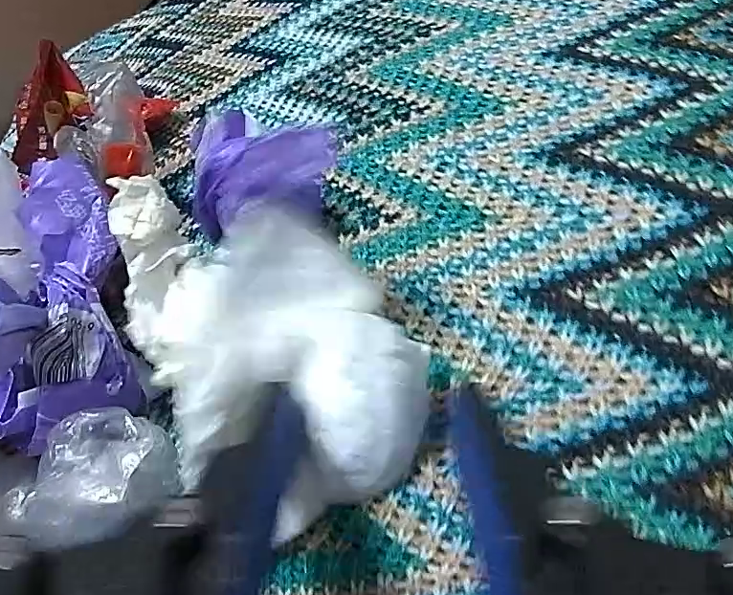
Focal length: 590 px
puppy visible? no
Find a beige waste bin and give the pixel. I don't see a beige waste bin.
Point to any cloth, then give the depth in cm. (717,180), 11.9 centimeters
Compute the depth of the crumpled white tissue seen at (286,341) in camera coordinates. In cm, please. Its depth is about 12.7 centimeters.
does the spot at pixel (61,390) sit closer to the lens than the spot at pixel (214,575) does no
